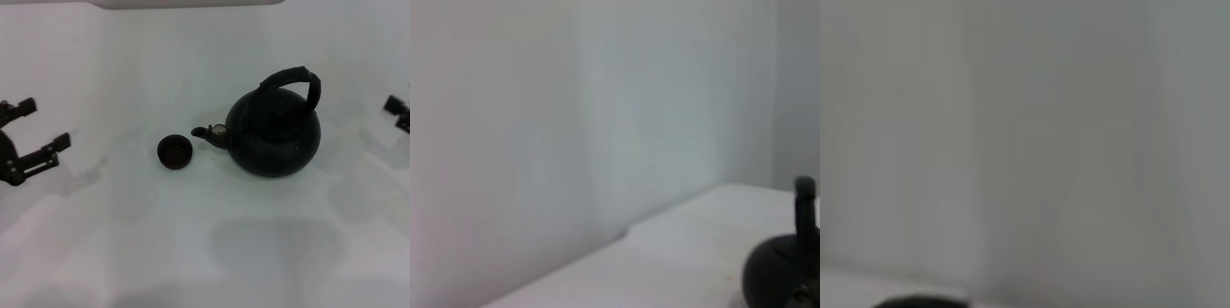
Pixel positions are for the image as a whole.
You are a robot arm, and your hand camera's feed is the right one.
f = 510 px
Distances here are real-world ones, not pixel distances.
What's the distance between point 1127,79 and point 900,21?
Roughly 36.7 cm
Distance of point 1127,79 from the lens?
Roughly 55.0 cm
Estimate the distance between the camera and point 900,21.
Roughly 75.0 cm
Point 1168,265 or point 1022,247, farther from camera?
Point 1022,247
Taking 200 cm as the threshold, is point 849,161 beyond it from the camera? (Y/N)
N
